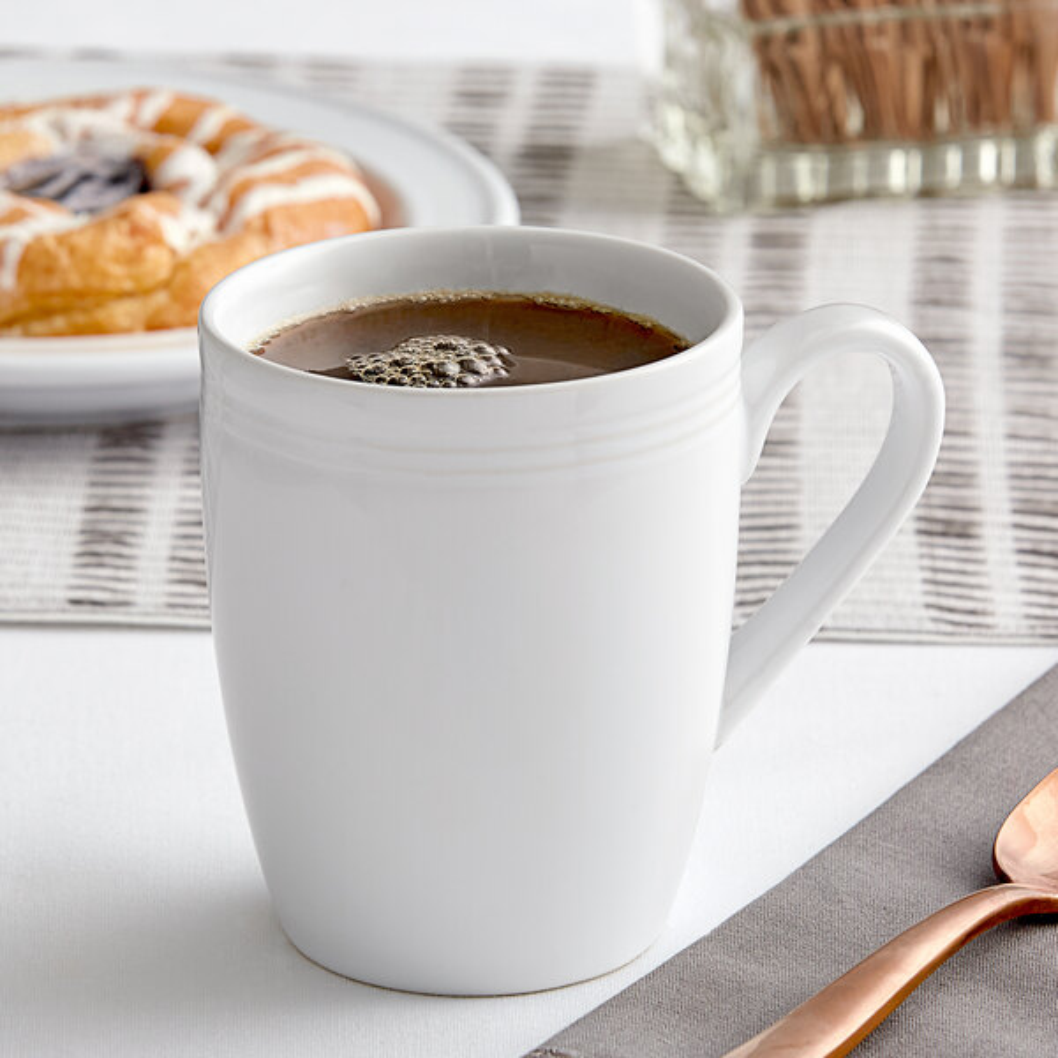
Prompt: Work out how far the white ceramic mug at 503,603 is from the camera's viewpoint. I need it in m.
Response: approximately 0.395 m

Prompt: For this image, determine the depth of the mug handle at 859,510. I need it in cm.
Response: approximately 43.3 cm

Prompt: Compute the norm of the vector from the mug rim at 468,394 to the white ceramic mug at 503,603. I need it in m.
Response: approximately 0.033 m

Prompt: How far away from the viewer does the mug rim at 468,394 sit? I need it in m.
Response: approximately 0.382 m

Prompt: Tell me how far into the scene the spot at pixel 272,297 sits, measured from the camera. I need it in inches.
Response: approximately 16.9 in

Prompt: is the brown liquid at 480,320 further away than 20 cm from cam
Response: yes

